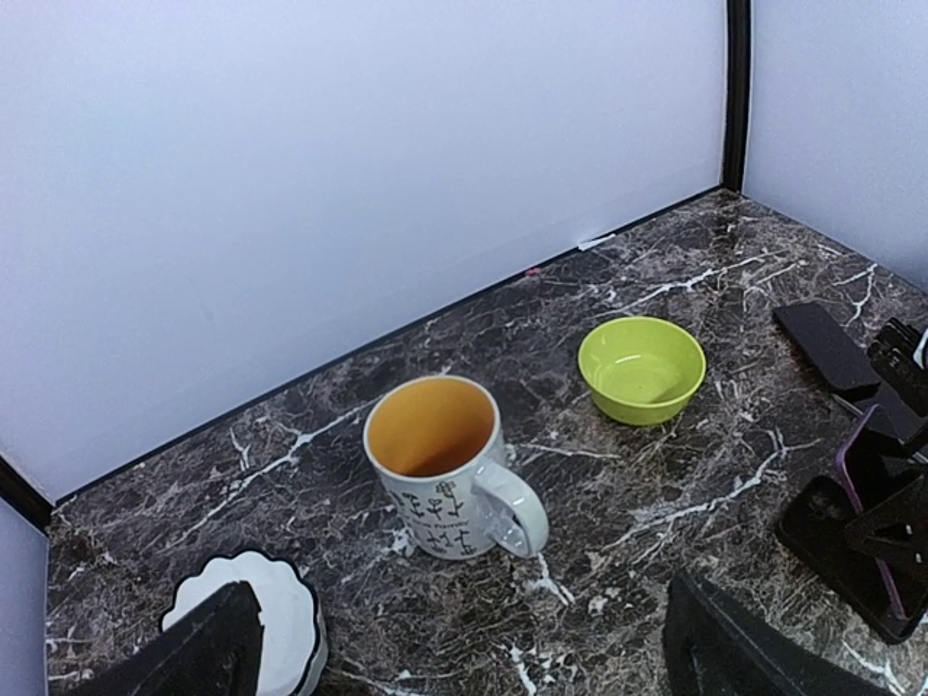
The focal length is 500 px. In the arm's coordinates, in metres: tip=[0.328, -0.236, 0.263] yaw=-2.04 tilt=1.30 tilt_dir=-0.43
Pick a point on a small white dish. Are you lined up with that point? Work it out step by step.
Small white dish: pixel (295, 648)
Going straight down, the gripper lands: below the picture
Gap right in the picture ≈ -0.163 m
Gap up in the picture ≈ 0.061 m
Picture right, in the arm's axes = (cos(yaw), sin(yaw)) = (cos(-2.04), sin(-2.04)) = (-0.452, -0.892)
Picture up, in the arm's axes = (-sin(yaw), cos(yaw)) = (0.892, -0.452)
Move = gap right * picture right + gap up * picture up = -0.163 * (-0.452, -0.892) + 0.061 * (0.892, -0.452) = (0.128, 0.118) m
New position = tip + move = (0.328, -0.236) + (0.128, 0.118) = (0.456, -0.118) m
Distance to move = sqrt(0.128^2 + 0.118^2) = 0.174 m
Lined up (within 0.02 m)? 0.174 >= 0.02, so no
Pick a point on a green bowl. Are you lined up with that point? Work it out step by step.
Green bowl: pixel (643, 366)
Going straight down, the gripper lands: below the picture
Gap right in the picture ≈ 0.143 m
Gap up in the picture ≈ 0.300 m
Picture right, in the arm's axes = (cos(yaw), sin(yaw)) = (cos(-2.04), sin(-2.04)) = (-0.452, -0.892)
Picture up, in the arm's axes = (-sin(yaw), cos(yaw)) = (0.892, -0.452)
Move = gap right * picture right + gap up * picture up = 0.143 * (-0.452, -0.892) + 0.300 * (0.892, -0.452) = (0.203, -0.263) m
New position = tip + move = (0.328, -0.236) + (0.203, -0.263) = (0.531, -0.499) m
Distance to move = sqrt(0.203^2 + (-0.263)^2) = 0.332 m
Lined up (within 0.02 m)? 0.332 >= 0.02, so no
